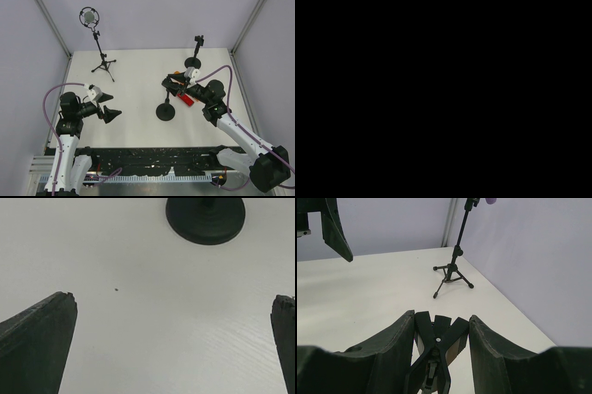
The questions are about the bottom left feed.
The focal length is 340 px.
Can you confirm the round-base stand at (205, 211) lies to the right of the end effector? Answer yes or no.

yes

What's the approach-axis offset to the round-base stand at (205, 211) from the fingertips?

about 252 mm

